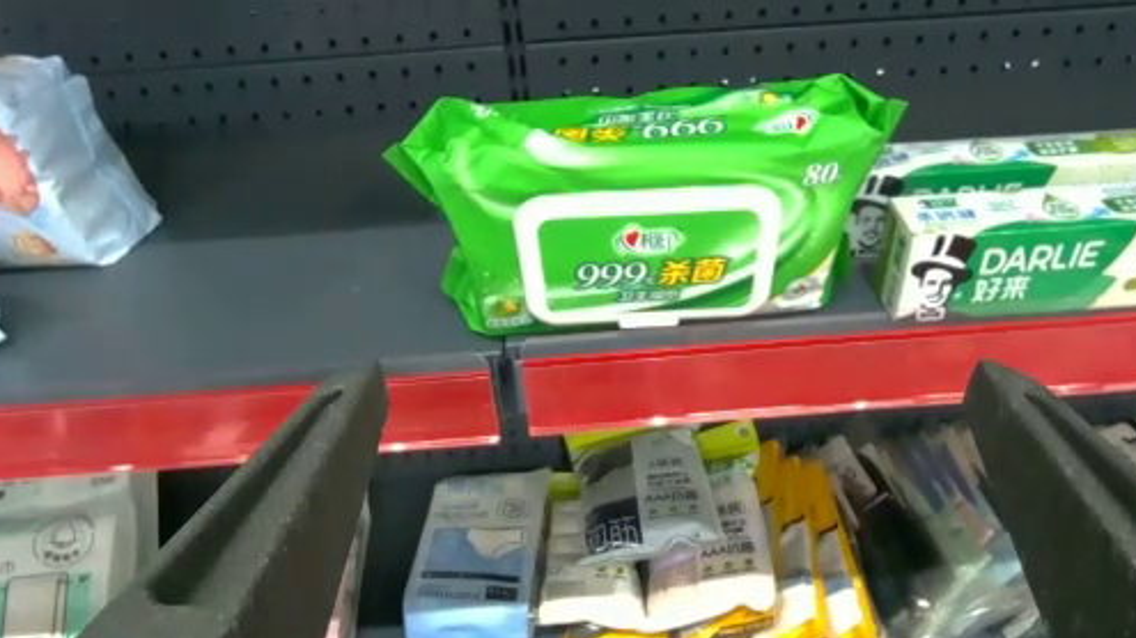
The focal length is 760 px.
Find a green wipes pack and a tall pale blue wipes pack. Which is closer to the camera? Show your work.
Green wipes pack: pixel (646, 207), depth ≈ 32.3 cm
Tall pale blue wipes pack: pixel (471, 577), depth ≈ 72.7 cm
Depths: 32.3 < 72.7
Closer: green wipes pack
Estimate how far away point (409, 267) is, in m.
0.45
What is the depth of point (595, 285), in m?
0.35
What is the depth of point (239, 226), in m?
0.50
